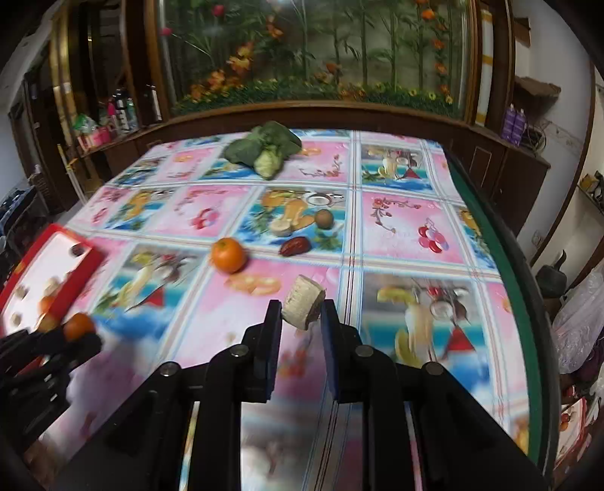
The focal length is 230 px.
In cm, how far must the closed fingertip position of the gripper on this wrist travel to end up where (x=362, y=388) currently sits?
7.1

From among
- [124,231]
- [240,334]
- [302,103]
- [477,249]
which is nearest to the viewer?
[240,334]

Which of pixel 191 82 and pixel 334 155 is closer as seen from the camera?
pixel 334 155

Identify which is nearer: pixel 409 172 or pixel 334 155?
pixel 409 172

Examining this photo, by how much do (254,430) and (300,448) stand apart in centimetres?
3.4

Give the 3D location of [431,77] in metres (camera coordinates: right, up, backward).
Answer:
(0.697, 0.903, -0.826)

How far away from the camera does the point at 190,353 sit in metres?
0.164

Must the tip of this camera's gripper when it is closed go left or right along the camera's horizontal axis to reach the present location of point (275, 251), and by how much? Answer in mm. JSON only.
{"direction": "left", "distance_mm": 27}

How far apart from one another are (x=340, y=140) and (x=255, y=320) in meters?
0.375

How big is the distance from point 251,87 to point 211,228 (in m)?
1.168

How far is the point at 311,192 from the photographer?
324 mm

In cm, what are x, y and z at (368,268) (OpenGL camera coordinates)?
(6.8, -1.9, -22.0)

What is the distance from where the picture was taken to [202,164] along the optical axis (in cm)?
43.5

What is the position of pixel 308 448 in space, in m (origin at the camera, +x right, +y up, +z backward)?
(0.006, -0.132, -0.111)

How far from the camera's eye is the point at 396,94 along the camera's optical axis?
933 mm

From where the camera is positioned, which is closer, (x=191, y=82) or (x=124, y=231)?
(x=124, y=231)

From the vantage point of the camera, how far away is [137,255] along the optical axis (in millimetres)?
251

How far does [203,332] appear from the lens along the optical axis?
7.02 inches

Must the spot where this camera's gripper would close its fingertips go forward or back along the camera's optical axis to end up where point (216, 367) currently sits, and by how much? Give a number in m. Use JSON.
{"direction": "back", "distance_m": 0.068}

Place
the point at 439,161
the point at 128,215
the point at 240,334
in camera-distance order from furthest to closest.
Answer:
the point at 439,161
the point at 128,215
the point at 240,334

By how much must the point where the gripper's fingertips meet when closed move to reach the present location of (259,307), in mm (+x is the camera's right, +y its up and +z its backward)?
(-35, -14, -66)

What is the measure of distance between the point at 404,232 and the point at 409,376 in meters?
0.222

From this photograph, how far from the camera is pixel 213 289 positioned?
21.1 cm

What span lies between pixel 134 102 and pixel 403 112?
5.456 ft

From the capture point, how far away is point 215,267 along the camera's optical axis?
9.09 inches

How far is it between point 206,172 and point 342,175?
0.255m

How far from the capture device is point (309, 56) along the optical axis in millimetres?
896
